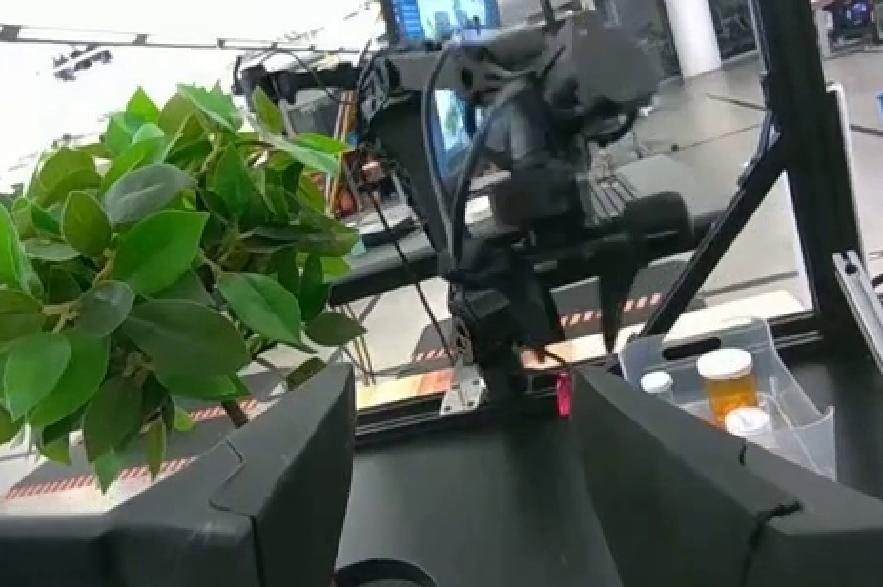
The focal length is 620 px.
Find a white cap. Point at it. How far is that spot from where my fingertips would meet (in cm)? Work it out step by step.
Where the fingertips would meet: at (467, 390), depth ≈ 11.0 cm
White cap: at (723, 364), depth ≈ 55.3 cm
Ahead = object depth - fingertip depth = 55.3 - 11.0 = 44.3 cm
Right of the fingertips ≈ 27.2 cm
Down from the fingertips ≈ 5.6 cm
Straight-line distance = √(ahead² + right² + down²) = √(44.3² + 27.2² + 5.6²) = 52.3 cm
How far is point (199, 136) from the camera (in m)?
0.31
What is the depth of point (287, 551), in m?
0.07
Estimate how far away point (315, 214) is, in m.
0.33
